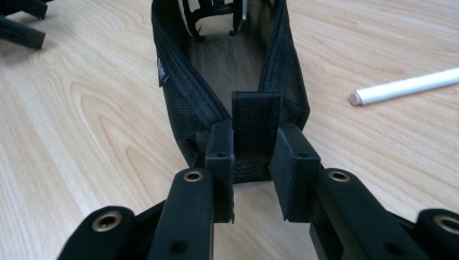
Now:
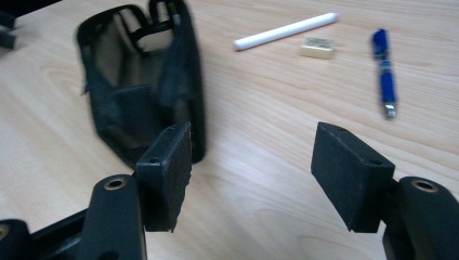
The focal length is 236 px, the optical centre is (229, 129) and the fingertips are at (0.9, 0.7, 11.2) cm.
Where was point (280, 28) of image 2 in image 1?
[423, 77]
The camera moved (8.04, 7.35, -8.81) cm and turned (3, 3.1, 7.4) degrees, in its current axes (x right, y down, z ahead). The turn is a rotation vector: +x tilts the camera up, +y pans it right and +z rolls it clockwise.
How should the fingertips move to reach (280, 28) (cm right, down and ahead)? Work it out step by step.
In image 1: (423, 77)
Lens distortion: small
Without the rotation = (423, 77) rotated by (-3, -3.1, -7.4) degrees = (393, 69)
Disparity in x = 393 - 280 = 113 px
Pixels from centre = 393 - 229 = 164 px
Depth = (focal length * move right - pixels from centre * move ahead) / disparity = (236 * 8.04 - 164 * (-8.81)) / 113 = (1897.44 - (-1444.84)) / 113 = 3342.28 / 113 = 29.6 cm
Right of the camera = (x - centre x) * depth / focal length = (280 - 229) * 29.6 / 236 = 6.4 cm
Down from the camera = (y - centre y) * depth / focal length = (28 - 129) * 29.6 / 236 = -12.7 cm
From the fingertips = (right, down, depth) - fingertips = (6.4, -12.7, 29.6) - (0.9, 0.7, 11.2) = (5.5, -13.4, 18.4) cm
Would the fingertips close on that exact spot? no
